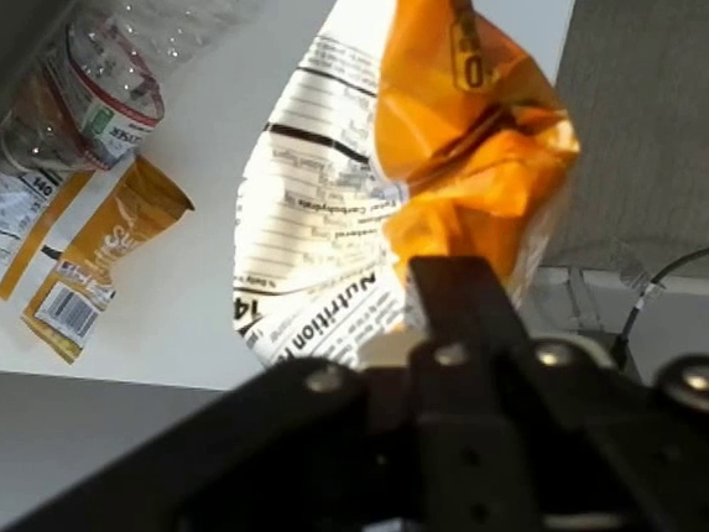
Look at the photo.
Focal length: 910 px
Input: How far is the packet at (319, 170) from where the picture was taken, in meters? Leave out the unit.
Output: 0.2
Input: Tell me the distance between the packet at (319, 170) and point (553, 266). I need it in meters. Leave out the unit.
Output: 1.4
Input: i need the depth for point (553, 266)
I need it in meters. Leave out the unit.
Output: 1.6
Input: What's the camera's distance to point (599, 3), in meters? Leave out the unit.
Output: 1.3
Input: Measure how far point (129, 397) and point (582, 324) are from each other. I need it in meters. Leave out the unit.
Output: 0.7
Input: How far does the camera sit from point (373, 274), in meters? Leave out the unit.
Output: 0.2
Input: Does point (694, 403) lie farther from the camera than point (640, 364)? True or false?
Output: False.
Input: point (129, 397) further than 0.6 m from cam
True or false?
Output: True.
